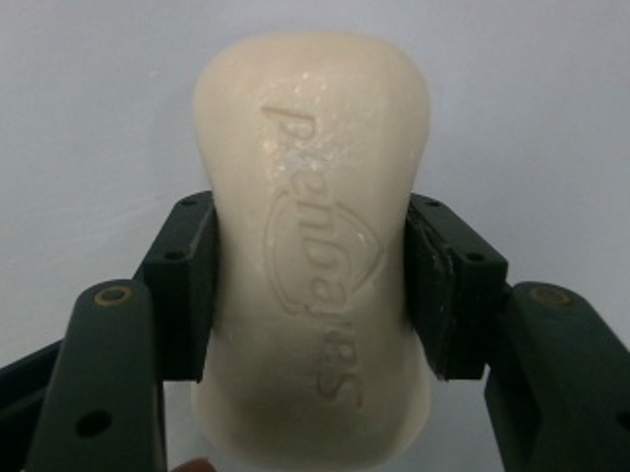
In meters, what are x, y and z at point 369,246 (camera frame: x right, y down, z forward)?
(0.009, 0.002, 0.074)

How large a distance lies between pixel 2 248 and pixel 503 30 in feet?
0.471

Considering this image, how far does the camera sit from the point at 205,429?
81 millimetres

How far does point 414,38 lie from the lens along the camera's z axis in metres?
0.114

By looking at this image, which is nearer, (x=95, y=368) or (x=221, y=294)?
(x=95, y=368)

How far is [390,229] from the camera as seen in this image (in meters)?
0.077

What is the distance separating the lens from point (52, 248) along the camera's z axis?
0.107m

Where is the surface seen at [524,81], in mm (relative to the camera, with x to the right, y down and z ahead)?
(55, -41, 116)

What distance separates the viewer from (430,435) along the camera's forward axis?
0.380 ft

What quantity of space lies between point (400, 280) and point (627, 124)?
8.4 centimetres

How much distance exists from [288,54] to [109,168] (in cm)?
6.1

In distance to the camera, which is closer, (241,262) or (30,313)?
(241,262)

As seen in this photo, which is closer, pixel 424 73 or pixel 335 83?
pixel 335 83

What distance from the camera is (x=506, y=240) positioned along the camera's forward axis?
0.117 metres

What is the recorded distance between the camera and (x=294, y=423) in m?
0.075

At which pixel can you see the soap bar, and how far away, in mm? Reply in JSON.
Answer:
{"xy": [312, 244], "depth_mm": 72}

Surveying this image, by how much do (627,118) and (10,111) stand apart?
0.532ft

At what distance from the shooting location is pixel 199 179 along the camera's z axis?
0.110m
